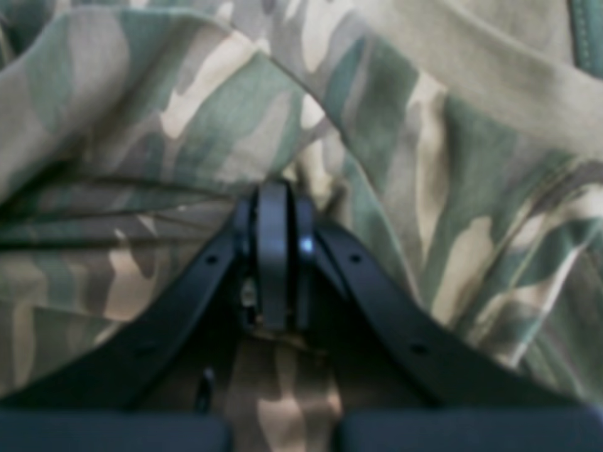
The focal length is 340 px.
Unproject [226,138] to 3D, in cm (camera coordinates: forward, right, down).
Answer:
(10.7, -2.4, -2.8)

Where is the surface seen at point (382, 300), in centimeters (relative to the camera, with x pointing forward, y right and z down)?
(6.9, 1.6, 1.5)

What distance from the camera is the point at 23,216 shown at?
11.1cm

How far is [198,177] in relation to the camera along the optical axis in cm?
10.7

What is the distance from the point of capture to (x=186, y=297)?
69 millimetres

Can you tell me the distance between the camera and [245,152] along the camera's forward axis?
0.107 metres

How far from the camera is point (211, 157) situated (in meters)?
0.107

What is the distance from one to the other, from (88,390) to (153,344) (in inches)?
0.44

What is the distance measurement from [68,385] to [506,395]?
0.064 meters

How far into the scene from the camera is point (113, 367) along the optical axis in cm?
5.3

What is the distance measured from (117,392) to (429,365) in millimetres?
47

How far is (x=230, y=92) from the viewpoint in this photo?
10.7 cm

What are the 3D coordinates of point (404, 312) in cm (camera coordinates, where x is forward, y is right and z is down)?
(6.6, 1.9, 1.6)

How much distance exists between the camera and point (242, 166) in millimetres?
107

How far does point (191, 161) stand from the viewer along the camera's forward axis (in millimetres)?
107
